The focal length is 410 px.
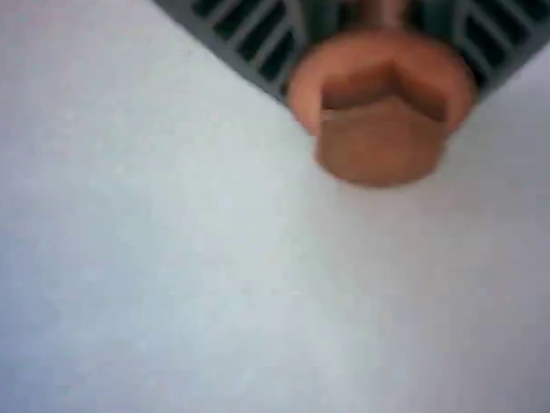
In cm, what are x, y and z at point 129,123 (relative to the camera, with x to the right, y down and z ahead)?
(-3.9, -2.2, 10.9)

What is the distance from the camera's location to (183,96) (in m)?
0.10

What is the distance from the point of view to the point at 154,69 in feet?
0.33

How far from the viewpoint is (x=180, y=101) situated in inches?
4.17

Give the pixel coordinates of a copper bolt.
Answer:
[381, 118]

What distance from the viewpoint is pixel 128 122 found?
10.9 cm

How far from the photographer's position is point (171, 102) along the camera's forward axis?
106mm

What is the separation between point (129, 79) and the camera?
10.3cm

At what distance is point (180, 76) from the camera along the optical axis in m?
0.10

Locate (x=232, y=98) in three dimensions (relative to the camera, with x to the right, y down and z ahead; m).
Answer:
(-0.011, -0.028, 0.106)

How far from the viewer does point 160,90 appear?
0.342ft
